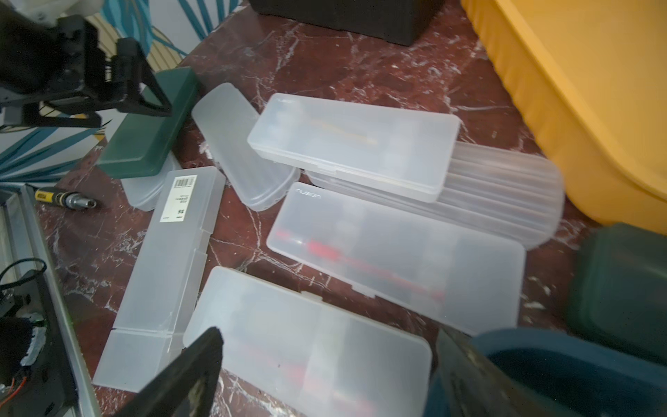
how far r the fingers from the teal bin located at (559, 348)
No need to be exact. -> Distance is 0.11 metres.
